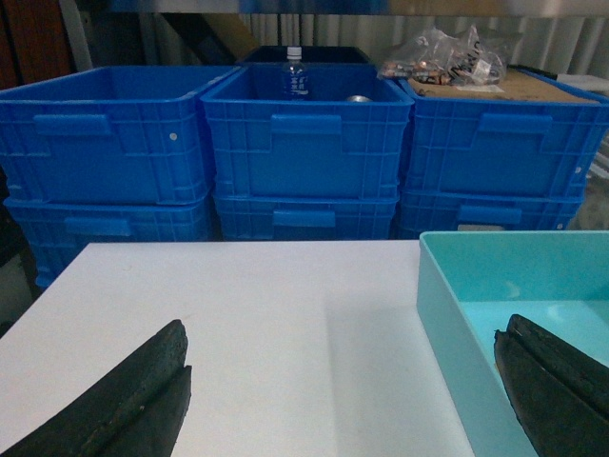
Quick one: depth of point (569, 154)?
0.612m
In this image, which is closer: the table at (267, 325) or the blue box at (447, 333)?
the blue box
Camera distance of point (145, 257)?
0.572m
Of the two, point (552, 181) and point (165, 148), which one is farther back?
point (552, 181)
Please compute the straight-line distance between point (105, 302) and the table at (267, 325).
0.214m
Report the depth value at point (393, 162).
0.601m
